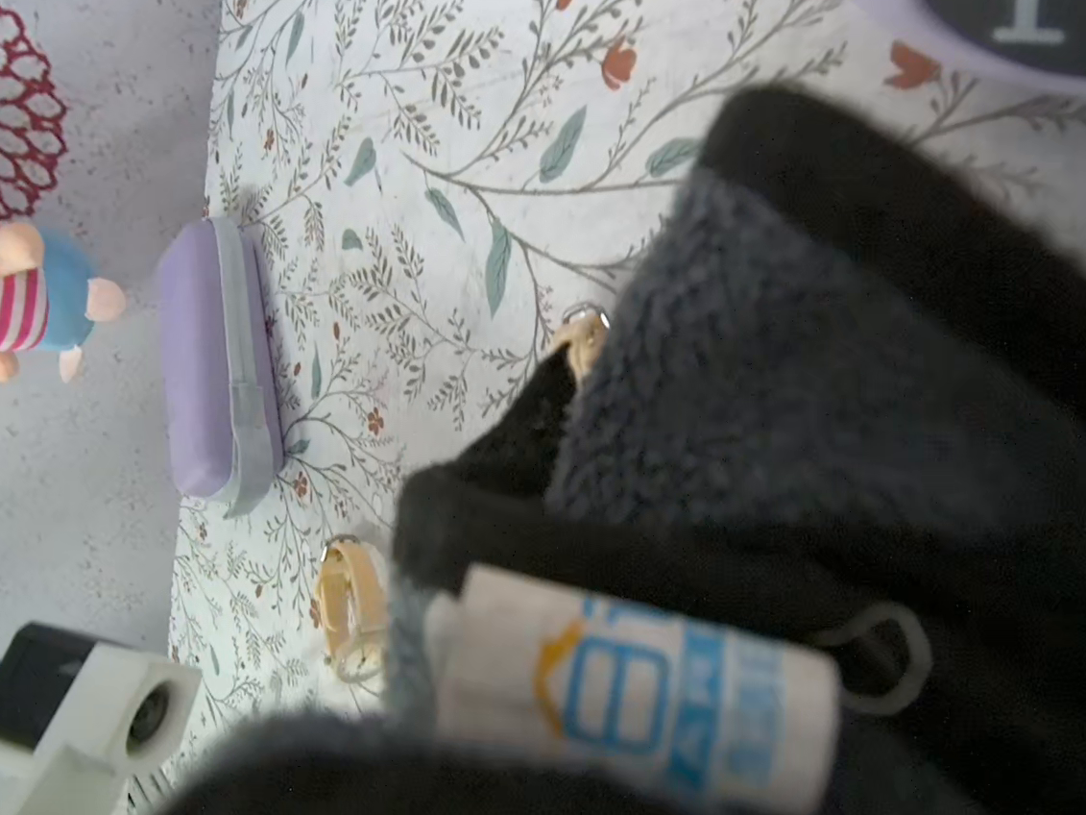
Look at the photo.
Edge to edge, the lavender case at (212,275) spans 2.8 in.
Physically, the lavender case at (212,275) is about 7.2 in in length.
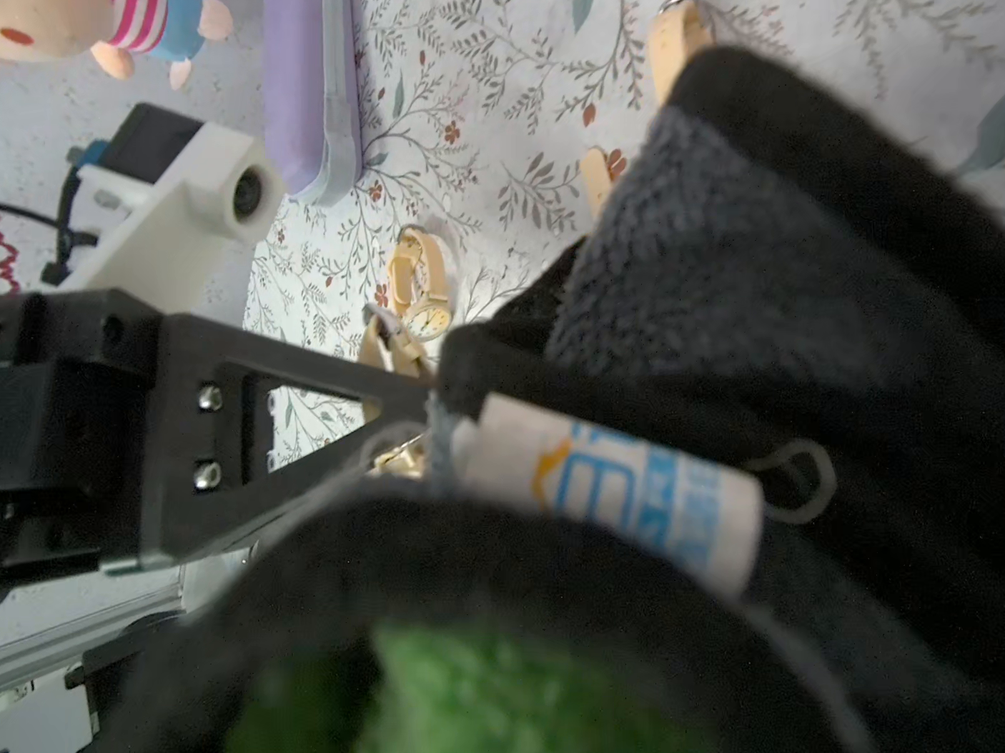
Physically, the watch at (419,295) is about 2.9 in in length.
